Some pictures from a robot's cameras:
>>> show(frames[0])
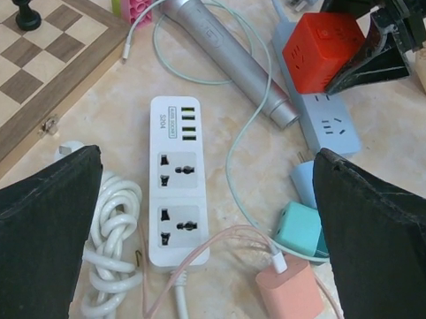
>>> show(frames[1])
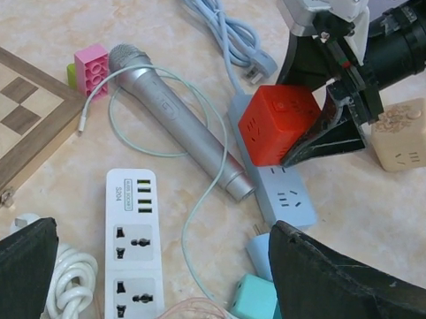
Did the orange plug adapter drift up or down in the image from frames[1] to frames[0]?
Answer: up
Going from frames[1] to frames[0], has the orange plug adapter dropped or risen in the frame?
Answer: risen
